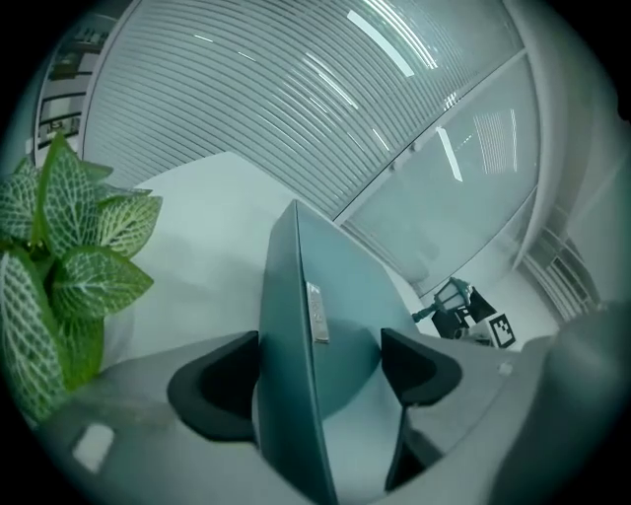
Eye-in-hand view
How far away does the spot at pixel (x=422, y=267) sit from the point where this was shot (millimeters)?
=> 755 millimeters.
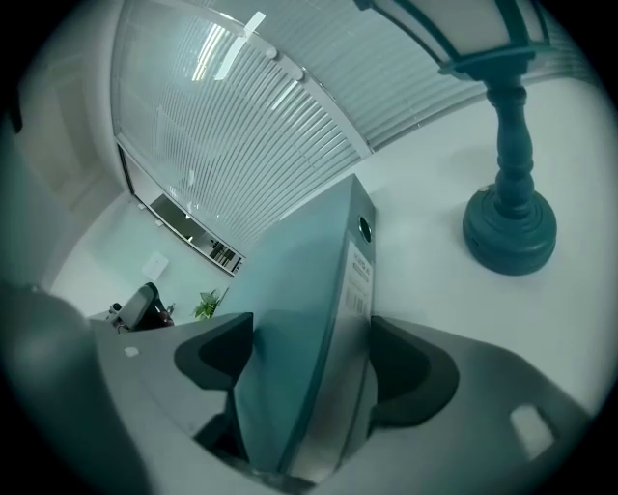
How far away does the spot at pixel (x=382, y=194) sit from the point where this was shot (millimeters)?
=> 196 millimeters.
